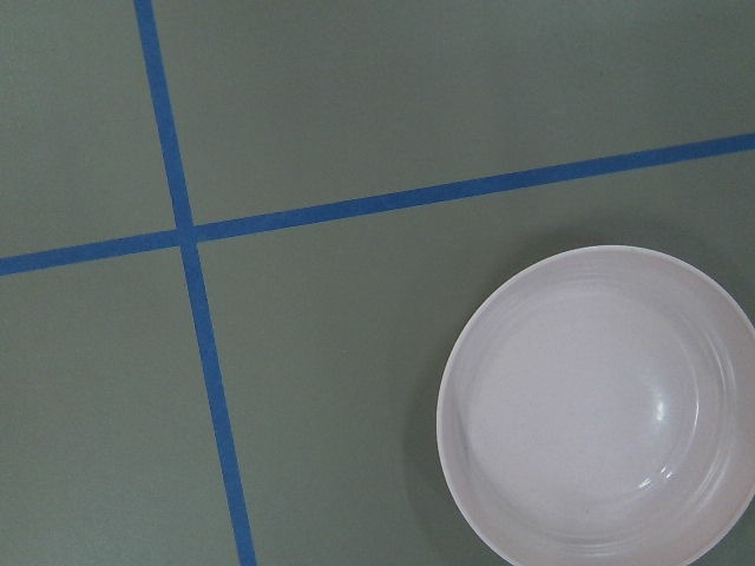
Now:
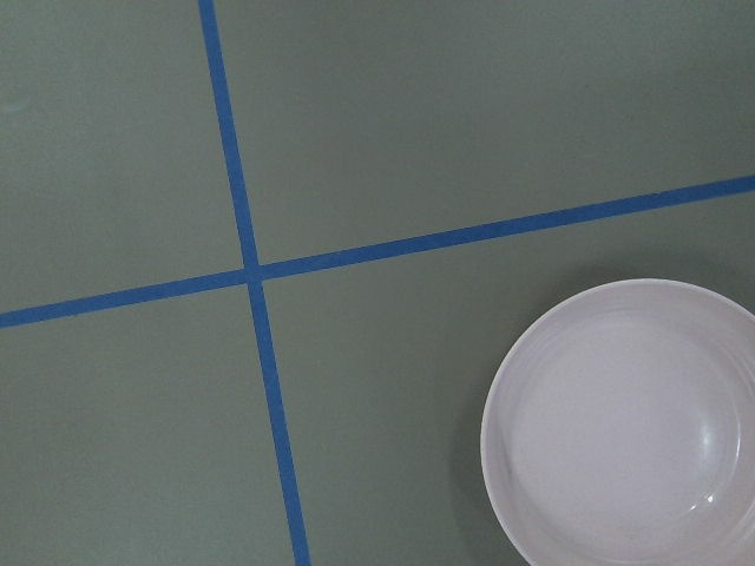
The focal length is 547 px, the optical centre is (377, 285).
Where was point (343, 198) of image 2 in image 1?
[289, 152]
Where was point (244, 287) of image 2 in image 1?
[177, 249]
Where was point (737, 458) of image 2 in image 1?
[694, 430]
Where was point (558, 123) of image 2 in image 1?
[525, 75]
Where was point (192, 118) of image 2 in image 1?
[114, 54]
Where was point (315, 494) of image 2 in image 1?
[258, 475]
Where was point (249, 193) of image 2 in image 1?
[181, 144]
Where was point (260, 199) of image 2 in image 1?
[193, 151]
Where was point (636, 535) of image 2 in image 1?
[592, 510]
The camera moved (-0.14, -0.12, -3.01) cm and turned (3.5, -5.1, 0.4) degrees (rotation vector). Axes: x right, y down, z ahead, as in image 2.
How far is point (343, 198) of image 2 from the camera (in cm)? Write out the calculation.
Match in image 1: (289, 152)
Lens distortion: small
Corrected for the turn = (289, 152) rotated by (-3.5, 5.1, -0.4) degrees = (338, 189)
Disparity in y = 189 − 198 = -9 px, too small to triangulate
Depth by eye ≈ 36.2 cm
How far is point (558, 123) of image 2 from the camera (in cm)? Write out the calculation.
Match in image 1: (525, 75)
Lens distortion: small
Corrected for the turn = (525, 75) rotated by (-3.5, 5.1, -0.4) degrees = (573, 106)
Disparity in y = 106 − 123 = -17 px
Pixels from centre = 106 − 285 = -179 px
Depth = (focal length × move down − pixels from centre × move ahead) / disparity = (547 × (-0.12) − (-179) × (-3.01)) / (-17) = (-65.64 − 538.79) / (-17) = -604.43 / (-17) = 35.6 cm
